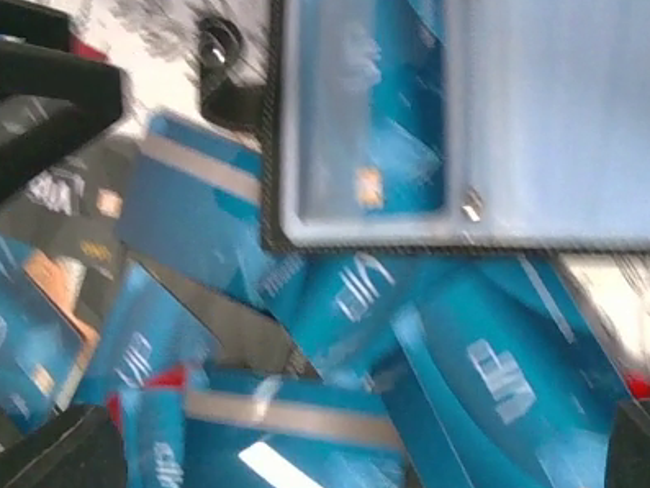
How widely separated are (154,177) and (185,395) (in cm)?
8.5

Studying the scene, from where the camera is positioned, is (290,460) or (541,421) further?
(290,460)

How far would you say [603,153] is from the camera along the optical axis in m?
0.19

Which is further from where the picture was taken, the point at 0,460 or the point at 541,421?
the point at 541,421

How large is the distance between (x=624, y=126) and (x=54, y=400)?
0.819 feet

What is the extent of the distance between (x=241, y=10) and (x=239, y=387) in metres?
0.14

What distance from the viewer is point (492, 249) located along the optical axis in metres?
0.21

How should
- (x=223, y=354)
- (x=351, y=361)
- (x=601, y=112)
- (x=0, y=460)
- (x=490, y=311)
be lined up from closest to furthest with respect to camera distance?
(x=0, y=460), (x=601, y=112), (x=490, y=311), (x=351, y=361), (x=223, y=354)

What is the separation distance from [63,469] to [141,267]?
205mm

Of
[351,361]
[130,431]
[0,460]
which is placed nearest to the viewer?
[0,460]

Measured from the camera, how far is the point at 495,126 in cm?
20.4

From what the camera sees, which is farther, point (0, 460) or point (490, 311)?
point (490, 311)

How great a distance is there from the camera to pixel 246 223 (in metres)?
0.26

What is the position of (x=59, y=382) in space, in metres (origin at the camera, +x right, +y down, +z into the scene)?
(-0.111, 0.058, 0.306)

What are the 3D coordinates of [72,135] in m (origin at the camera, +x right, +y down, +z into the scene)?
(-0.063, -0.027, 0.176)

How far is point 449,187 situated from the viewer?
211 millimetres

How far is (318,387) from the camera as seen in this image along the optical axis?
241 mm

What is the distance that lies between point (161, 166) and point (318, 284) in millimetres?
85

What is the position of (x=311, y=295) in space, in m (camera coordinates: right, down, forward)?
(-0.004, 0.017, 0.245)

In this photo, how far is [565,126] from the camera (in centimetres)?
19.4

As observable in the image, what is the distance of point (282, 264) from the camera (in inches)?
9.88

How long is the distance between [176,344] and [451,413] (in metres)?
0.11

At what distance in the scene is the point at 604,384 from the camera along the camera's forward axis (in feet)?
0.63
